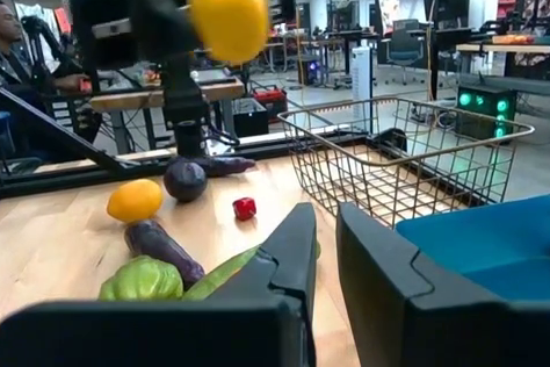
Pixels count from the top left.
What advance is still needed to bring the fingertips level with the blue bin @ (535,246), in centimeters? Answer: 23.3 centimeters
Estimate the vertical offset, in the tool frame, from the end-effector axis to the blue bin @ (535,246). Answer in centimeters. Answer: Down 16.3 centimeters
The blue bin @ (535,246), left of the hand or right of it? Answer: Right
